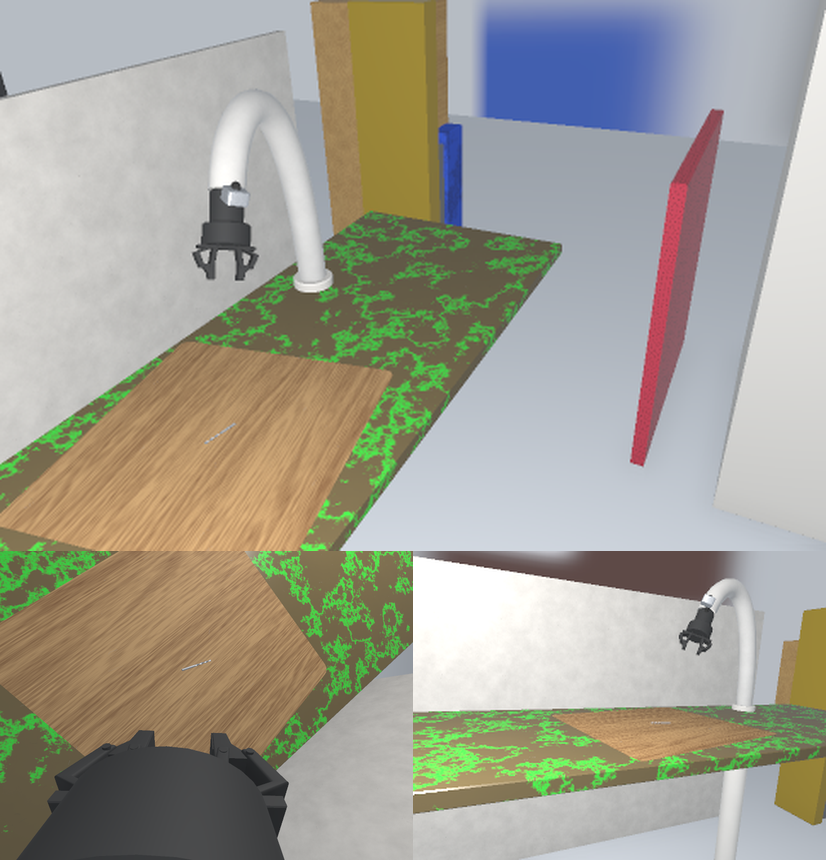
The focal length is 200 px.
- Roughly how much farther back than the surface at <147, 655> is the surface at <367, 719>?
- 17.4 inches.
- Roughly how much farther back than the surface at <61, 602> is the surface at <341, 628>?
- 8.0 inches.
- Roughly how much farther back than the surface at <82, 653> is the surface at <401, 622>?
- 11.3 inches.
- Where along the depth axis is the surface at <100, 679>, counting from the camera?
- 12.4 inches.
